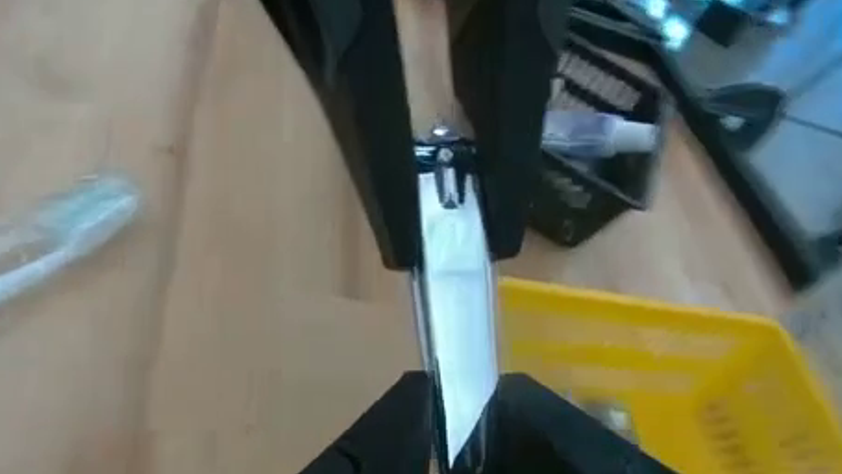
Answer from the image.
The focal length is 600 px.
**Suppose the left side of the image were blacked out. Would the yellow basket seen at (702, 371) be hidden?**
No

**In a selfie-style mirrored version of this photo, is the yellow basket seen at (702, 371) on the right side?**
No

